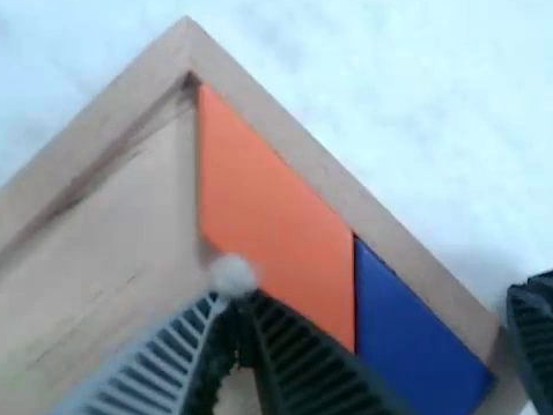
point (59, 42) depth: 12.3 cm
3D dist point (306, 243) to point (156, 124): 4.6 cm
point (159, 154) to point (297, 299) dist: 4.8 cm
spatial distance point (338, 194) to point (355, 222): 0.8 cm
